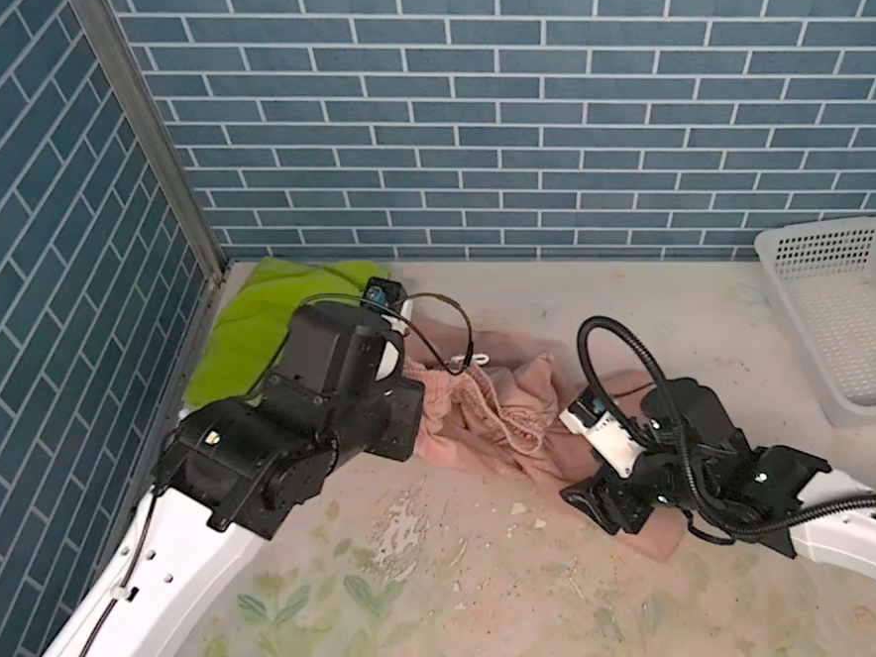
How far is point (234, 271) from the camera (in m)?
1.265
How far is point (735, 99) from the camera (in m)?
1.048
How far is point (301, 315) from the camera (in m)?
0.495
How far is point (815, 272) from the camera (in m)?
1.205
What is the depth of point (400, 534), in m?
0.938
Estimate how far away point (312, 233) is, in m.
1.247
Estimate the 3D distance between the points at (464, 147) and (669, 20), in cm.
34.9
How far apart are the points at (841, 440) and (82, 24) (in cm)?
115.0
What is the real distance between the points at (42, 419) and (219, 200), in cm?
47.7
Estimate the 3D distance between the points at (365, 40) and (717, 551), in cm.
81.3
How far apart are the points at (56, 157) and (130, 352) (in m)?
0.283
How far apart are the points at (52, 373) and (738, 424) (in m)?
0.886
